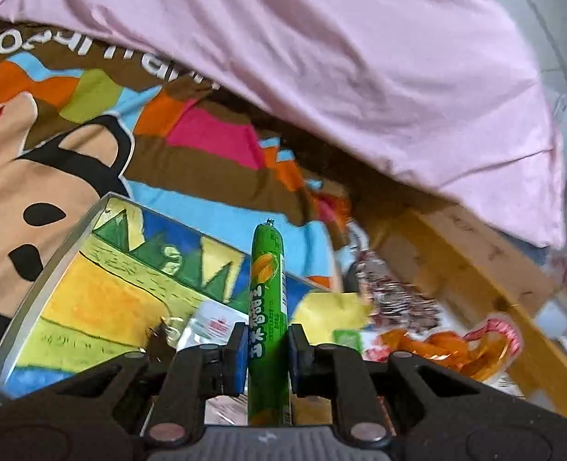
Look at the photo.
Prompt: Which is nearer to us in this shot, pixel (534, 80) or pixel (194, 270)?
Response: pixel (194, 270)

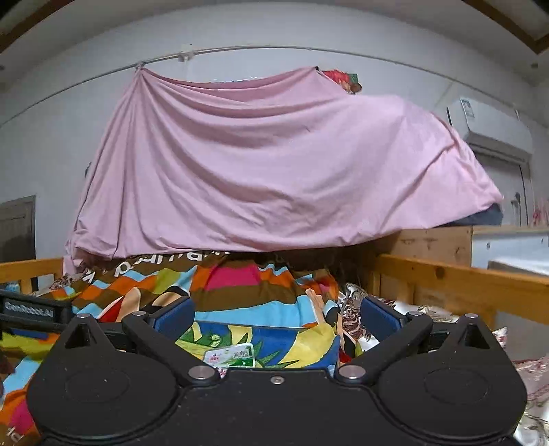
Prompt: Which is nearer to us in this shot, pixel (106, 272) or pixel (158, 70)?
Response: pixel (106, 272)

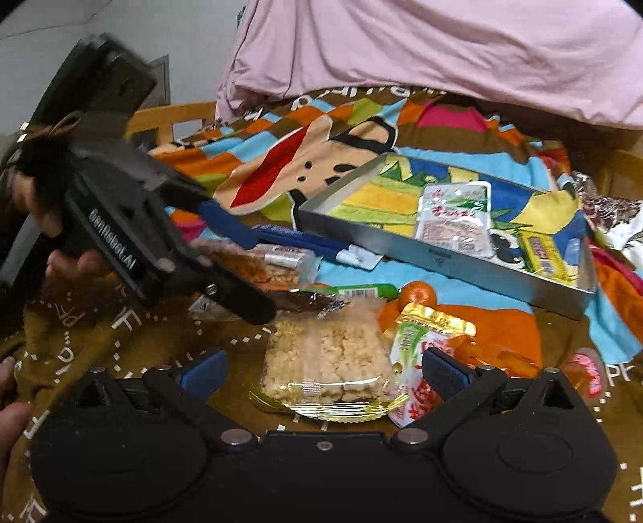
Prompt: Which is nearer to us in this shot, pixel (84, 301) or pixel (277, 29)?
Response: pixel (84, 301)

